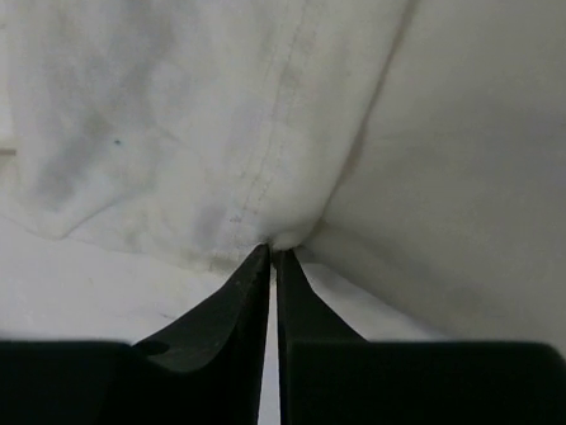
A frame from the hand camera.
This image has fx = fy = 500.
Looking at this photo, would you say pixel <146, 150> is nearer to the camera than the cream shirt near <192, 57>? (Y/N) N
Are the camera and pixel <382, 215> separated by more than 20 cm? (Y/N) N
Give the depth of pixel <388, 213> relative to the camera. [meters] 0.123 m
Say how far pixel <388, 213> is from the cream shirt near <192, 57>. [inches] 2.4 in
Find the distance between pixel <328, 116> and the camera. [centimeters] 10.7 cm
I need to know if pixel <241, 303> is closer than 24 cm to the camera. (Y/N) Y
